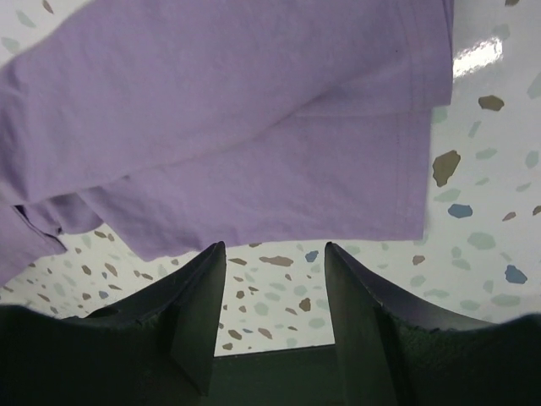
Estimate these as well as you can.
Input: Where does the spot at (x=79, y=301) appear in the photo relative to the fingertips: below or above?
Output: The spot at (x=79, y=301) appears below the fingertips in the photo.
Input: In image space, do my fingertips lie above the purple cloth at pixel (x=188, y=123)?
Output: No.
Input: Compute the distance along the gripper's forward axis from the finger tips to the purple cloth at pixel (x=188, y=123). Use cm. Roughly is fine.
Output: About 12cm.
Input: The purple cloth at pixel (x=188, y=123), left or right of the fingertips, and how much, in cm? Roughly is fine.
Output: Estimate: 6cm left.
